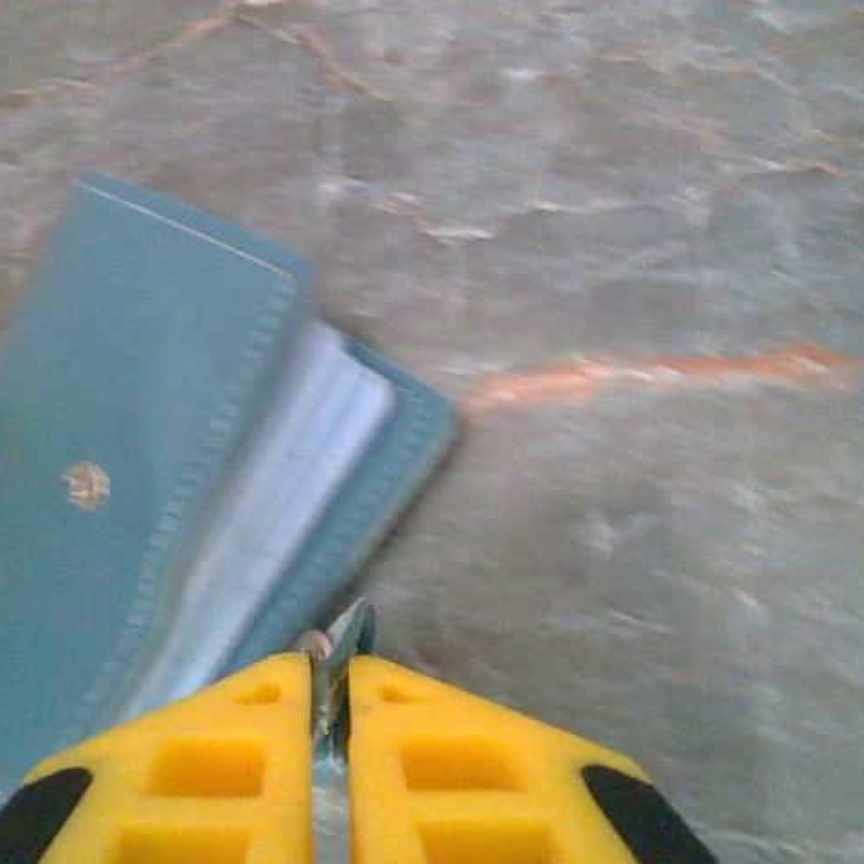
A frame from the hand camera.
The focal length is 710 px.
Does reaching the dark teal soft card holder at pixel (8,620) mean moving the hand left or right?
left

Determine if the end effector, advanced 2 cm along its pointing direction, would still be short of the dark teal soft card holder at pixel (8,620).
yes

